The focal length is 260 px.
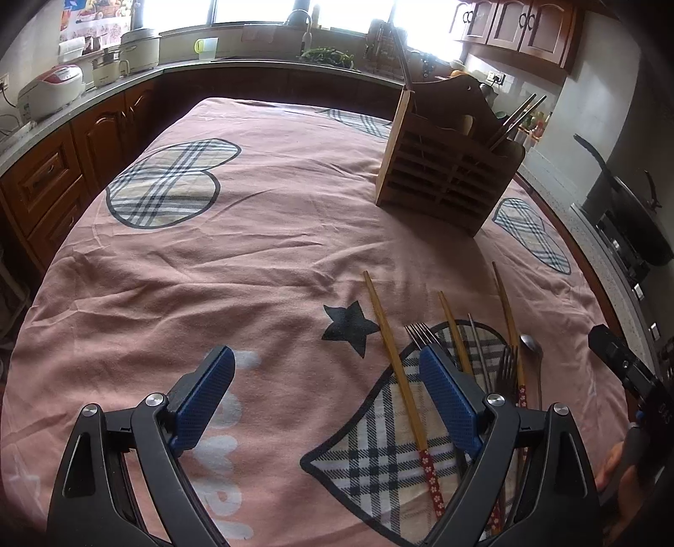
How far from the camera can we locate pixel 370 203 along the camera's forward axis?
11.33 inches

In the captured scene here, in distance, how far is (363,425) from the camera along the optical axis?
14.0 cm

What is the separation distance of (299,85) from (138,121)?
0.83 meters

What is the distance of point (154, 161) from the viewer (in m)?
0.28

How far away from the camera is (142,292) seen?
160 mm

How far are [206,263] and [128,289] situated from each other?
0.226 ft

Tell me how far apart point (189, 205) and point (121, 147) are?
1093 mm

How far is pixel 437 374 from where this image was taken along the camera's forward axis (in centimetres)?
9.3

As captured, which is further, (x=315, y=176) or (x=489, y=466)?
(x=315, y=176)

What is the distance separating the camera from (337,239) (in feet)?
0.77

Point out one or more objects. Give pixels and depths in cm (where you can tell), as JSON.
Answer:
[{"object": "wrinkled pink cloth", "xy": [236, 261], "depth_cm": 19.4}, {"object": "wok", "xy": [636, 211]}, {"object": "metal spoon", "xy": [532, 345], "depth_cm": 19.0}, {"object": "wooden utensil holder", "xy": [449, 177], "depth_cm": 24.7}]

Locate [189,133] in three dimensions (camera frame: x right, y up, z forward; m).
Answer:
(-0.225, 0.238, 0.343)

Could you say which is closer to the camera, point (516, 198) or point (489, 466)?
point (489, 466)

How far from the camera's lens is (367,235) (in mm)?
249

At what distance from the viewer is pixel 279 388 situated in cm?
14.4

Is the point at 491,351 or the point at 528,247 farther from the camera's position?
the point at 528,247

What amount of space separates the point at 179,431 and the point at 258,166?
30.0 centimetres

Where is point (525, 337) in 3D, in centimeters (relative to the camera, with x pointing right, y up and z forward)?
(20.2, -6.2, 19.9)
